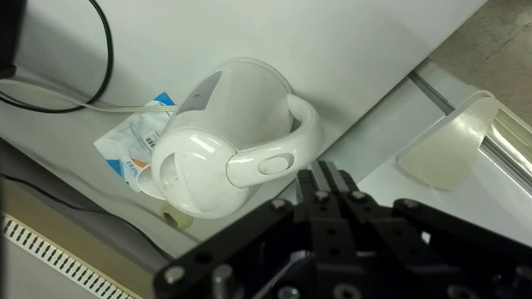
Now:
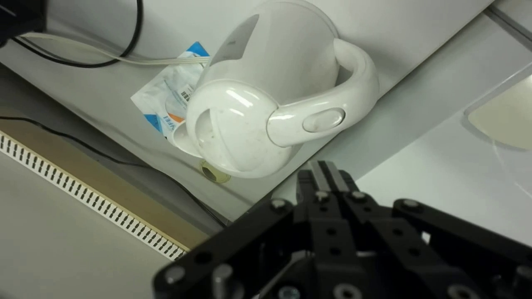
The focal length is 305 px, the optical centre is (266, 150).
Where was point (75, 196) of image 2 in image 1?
[23, 245]
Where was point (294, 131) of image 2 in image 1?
[251, 173]
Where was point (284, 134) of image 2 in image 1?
[242, 176]
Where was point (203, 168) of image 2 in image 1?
[164, 214]
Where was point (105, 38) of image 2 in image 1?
[73, 86]
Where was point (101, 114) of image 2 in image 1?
[60, 159]
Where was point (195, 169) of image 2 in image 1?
[157, 215]
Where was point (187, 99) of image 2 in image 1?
[151, 145]
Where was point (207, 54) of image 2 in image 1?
[173, 103]
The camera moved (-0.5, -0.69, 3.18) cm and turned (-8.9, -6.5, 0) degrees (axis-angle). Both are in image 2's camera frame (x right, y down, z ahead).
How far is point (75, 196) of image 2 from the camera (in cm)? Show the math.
In image 1: (23, 245)
Lens distortion: small
Corrected for the turn = (23, 245) rotated by (8.9, 6.5, 0) degrees = (82, 190)
Shift in x = 82 − 75 = 7 px, too small to triangulate
Estimated depth ≈ 58.7 cm
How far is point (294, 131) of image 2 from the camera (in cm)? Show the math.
In image 1: (251, 173)
Lens distortion: small
Corrected for the turn = (251, 173) rotated by (8.9, 6.5, 0) degrees = (286, 125)
Shift in x = 286 − 294 = -8 px, too small to triangulate
Estimated depth ≈ 26.1 cm
